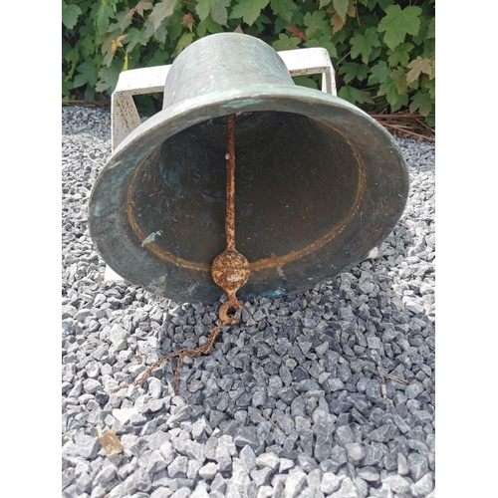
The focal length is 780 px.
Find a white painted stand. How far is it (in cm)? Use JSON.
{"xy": [158, 79], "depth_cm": 140.0}
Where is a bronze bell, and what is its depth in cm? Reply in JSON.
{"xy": [277, 176], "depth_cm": 120.6}
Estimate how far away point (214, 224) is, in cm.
118.1
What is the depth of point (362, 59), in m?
1.95
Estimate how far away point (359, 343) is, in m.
1.14
